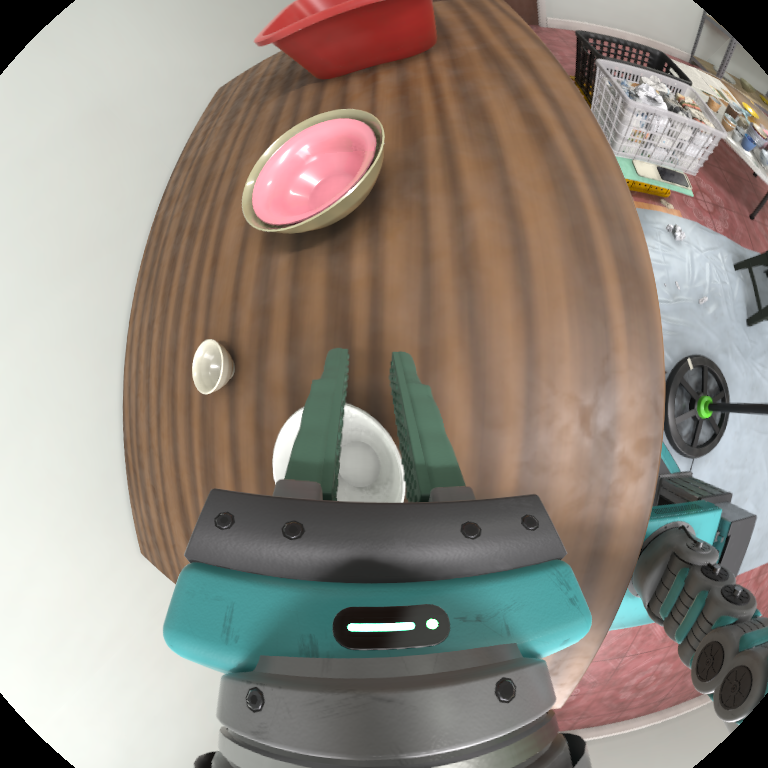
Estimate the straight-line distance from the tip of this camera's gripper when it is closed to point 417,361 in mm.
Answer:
99

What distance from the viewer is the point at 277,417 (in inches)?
12.13

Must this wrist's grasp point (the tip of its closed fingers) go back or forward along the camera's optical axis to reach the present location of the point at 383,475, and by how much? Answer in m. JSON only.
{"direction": "forward", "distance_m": 0.086}

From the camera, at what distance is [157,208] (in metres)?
0.51

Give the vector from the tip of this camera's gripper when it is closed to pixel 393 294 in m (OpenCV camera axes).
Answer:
(0.017, -0.072, 0.101)

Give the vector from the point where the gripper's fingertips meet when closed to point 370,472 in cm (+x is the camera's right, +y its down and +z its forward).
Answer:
(-0.4, 9.3, 9.6)

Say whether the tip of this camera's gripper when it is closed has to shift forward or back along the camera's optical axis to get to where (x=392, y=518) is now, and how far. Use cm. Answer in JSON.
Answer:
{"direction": "back", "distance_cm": 10.9}

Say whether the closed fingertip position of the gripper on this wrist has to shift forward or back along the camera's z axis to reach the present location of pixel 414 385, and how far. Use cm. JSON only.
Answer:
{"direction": "back", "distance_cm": 3.8}

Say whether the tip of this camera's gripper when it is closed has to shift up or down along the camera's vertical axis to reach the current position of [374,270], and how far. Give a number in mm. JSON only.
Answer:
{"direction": "up", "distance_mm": 99}

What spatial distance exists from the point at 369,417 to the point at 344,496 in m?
0.10

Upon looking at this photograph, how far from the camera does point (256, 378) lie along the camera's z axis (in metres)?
0.32

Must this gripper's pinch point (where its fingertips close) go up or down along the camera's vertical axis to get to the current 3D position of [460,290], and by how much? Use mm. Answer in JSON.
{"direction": "up", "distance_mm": 71}

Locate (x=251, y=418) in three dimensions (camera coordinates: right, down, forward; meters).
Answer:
(-0.155, 0.040, 0.322)

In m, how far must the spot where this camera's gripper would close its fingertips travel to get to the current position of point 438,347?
0.10

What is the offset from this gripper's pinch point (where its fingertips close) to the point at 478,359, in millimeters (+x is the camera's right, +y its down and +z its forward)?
(88, -9, 73)

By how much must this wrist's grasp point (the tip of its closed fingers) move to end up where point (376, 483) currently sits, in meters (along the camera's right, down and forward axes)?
(0.001, 0.102, 0.090)

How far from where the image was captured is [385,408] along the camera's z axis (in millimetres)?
267

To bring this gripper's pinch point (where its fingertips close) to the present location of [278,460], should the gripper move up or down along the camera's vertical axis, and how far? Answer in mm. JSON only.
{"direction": "down", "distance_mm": 79}

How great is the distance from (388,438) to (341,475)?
0.312 ft

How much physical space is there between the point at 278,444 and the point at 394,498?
0.11 meters
